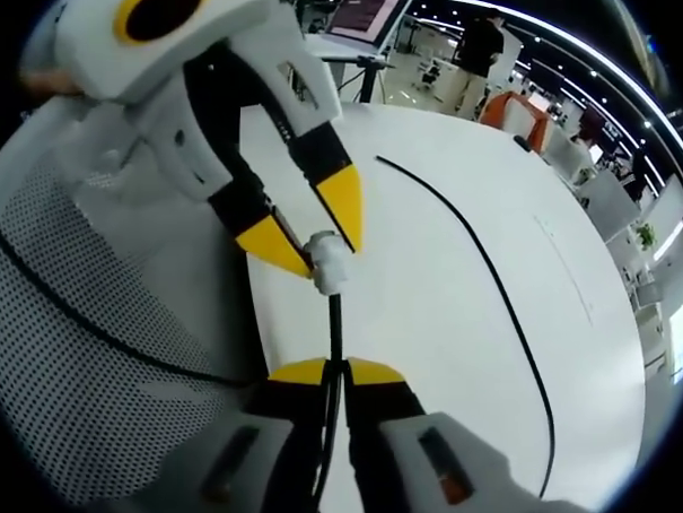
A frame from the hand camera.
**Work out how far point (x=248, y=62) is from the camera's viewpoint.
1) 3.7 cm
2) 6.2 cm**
2

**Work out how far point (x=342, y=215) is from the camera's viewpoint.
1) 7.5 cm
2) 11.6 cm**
2

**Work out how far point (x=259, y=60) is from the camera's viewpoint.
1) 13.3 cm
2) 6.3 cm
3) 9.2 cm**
2

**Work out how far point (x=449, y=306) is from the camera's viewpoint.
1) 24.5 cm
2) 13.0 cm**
1

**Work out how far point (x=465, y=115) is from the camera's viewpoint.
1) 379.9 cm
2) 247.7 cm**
2

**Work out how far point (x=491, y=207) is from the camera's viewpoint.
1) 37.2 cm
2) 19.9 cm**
1

